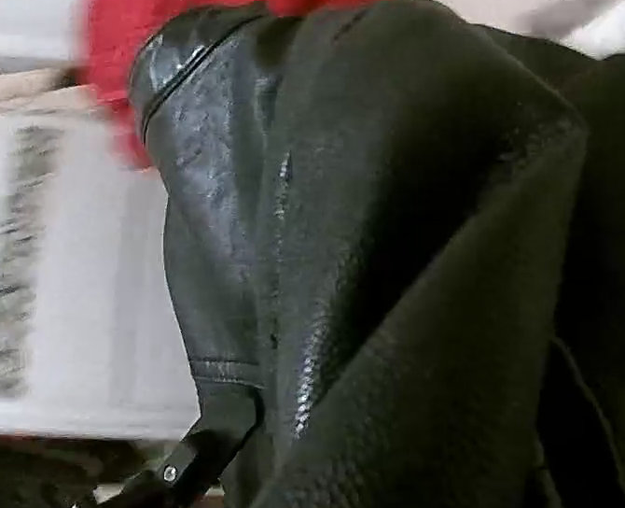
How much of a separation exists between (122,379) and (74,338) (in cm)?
22.1

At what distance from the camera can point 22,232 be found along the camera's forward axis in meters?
1.895

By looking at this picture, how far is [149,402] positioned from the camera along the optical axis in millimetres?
1857

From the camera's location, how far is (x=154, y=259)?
2.034 m

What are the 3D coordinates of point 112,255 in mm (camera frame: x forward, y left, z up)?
(1984, 715, 19)

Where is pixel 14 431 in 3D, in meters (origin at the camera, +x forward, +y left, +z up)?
(1.670, 1.012, -0.514)

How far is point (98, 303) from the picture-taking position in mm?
1911

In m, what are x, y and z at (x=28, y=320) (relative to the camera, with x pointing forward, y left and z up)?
(1.807, 0.981, -0.176)

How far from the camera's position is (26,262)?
1.868 m

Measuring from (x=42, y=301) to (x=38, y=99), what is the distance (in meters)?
0.746

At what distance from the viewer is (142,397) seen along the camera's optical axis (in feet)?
6.083

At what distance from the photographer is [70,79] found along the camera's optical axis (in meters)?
1.936

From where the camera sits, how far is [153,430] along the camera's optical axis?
182.7 cm

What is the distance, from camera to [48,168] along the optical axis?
6.548 feet
